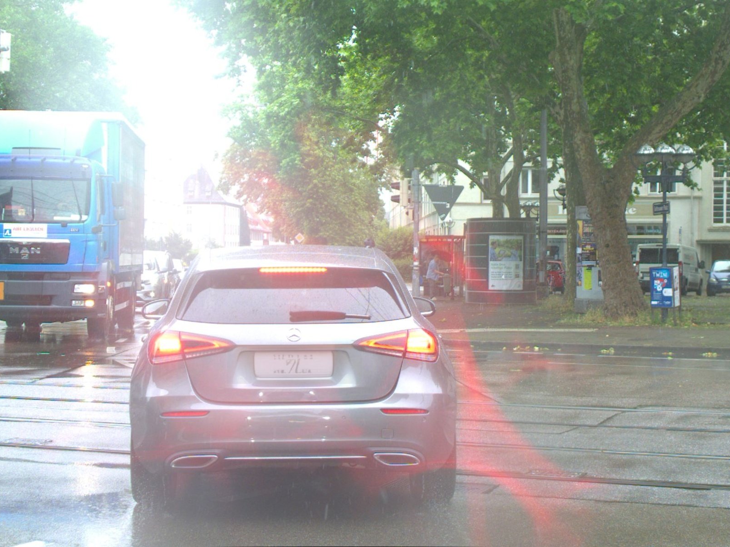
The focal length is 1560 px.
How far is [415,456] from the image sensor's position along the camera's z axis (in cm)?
785

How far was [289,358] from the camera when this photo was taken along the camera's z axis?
311 inches

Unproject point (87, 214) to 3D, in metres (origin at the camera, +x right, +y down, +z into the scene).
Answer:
(-4.42, -0.92, 24.82)

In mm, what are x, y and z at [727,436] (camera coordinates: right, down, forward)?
(2814, 1260, 12195)

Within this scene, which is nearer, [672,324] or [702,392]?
[702,392]

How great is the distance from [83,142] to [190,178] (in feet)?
61.4

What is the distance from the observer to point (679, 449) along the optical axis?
37.4ft

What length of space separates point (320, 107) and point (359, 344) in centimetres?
4958

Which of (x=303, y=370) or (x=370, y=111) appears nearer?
(x=303, y=370)

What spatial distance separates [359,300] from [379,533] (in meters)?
1.16

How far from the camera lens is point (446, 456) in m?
7.90

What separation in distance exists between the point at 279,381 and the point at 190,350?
50 centimetres

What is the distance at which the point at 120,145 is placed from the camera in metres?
27.0

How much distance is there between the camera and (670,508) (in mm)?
8812

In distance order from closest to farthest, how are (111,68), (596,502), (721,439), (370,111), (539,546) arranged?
1. (539,546)
2. (596,502)
3. (721,439)
4. (370,111)
5. (111,68)

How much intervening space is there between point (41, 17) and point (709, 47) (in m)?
36.2

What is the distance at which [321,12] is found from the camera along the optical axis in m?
37.0

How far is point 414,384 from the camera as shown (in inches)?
313

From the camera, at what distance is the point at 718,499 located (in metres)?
9.11

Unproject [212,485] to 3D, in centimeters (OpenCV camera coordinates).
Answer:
(-77, 106, 788)

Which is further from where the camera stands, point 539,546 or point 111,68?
point 111,68

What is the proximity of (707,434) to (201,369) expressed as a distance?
18.9ft

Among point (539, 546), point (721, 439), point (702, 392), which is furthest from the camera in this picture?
point (702, 392)
